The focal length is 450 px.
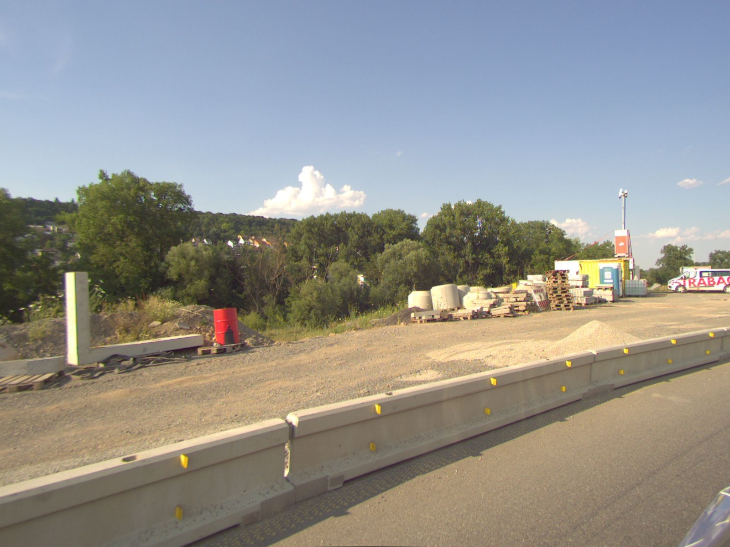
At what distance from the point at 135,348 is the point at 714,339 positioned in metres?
11.0

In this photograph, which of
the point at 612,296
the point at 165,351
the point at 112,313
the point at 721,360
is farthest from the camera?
the point at 612,296

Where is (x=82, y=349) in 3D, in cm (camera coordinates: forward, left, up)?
(921, 567, -147)

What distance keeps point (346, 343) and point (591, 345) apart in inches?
215

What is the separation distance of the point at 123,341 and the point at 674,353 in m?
11.1

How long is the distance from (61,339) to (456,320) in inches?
450

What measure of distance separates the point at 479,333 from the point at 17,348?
10.4 m

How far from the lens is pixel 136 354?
9.96 meters

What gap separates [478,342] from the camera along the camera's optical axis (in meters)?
10.3

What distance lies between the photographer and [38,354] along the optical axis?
995 cm

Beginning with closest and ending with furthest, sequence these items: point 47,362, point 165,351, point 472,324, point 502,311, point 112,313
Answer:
point 47,362 < point 165,351 < point 112,313 < point 472,324 < point 502,311

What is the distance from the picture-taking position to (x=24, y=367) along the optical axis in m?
8.30

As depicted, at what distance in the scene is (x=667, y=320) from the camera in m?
14.5

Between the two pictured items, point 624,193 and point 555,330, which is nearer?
point 555,330

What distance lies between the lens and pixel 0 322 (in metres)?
10.7

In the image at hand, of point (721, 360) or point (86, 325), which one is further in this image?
point (86, 325)

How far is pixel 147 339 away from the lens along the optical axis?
11199 mm

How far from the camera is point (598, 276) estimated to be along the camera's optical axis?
32.7m

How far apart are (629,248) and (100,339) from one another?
38627 millimetres

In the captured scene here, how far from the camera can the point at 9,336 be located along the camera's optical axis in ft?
33.0

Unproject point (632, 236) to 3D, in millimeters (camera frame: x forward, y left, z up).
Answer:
(36925, -22011, 2936)

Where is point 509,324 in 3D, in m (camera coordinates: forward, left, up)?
(13.69, -4.40, -1.50)

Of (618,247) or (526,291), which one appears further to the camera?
(618,247)
